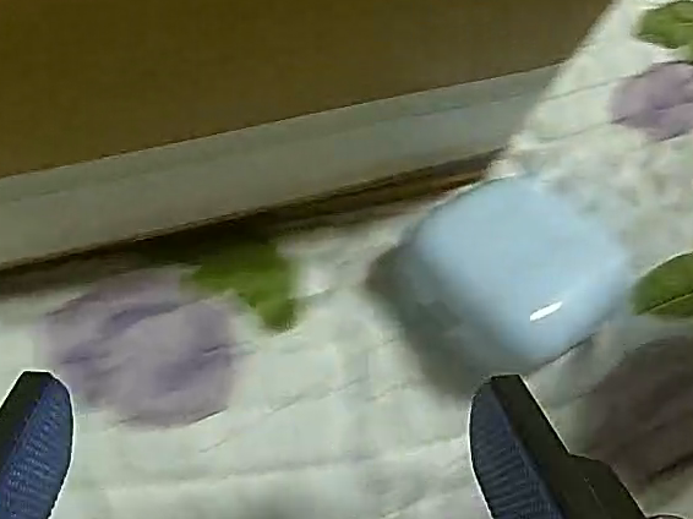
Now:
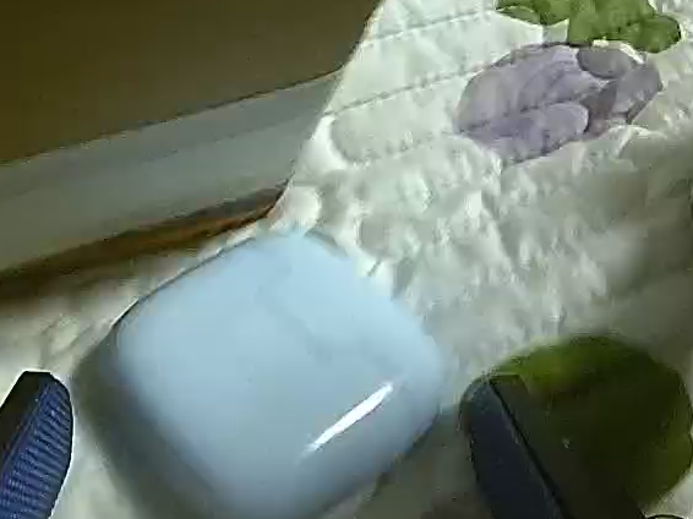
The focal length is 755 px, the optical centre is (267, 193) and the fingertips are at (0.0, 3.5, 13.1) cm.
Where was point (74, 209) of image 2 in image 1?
[342, 156]
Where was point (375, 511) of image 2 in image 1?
[580, 364]
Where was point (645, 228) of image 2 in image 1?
out of view
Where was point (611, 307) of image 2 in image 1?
out of view
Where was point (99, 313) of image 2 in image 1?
[372, 238]
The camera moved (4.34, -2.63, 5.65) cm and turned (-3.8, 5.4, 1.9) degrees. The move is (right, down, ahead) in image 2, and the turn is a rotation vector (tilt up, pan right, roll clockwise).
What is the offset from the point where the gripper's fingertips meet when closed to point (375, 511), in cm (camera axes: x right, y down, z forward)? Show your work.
Match in image 1: (580, 364)
Lens distortion: noticeable, but triangulation still works here
Without the rotation = (580, 364) rotated by (3.8, -5.4, -1.9) degrees = (501, 298)
Disparity in y = 298 - 511 = -213 px
Pixels from centre = 298 - 193 = 105 px
Depth = (focal length * move down - pixels from centre * move ahead) / disparity = (755 * (-2.63) - 105 * 5.65) / (-213) = (-1985.65 - 593.25) / (-213) = -2578.9 / (-213) = 12.1 cm
Right of the camera ≈ 1.8 cm
Down from the camera ≈ 5.5 cm
From the fingertips = (right, down, depth) - fingertips = (1.8, 5.5, 12.1) - (0.0, 3.5, 13.1) = (1.8, 2.0, -1.0) cm
Would the fingertips close on that exact spot? maybe
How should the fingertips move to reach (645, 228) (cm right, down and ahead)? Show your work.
Match in image 1: out of view, so can't triangulate
Estimated depth ≈ 13.1 cm
Right of the camera ≈ 7.2 cm
Down from the camera ≈ 0.7 cm
From the fingertips = (right, down, depth) - fingertips = (7.2, 0.7, 13.1) - (0.0, 3.5, 13.1) = (7.2, -2.8, 0.0) cm
Would the fingertips close on that exact spot? no
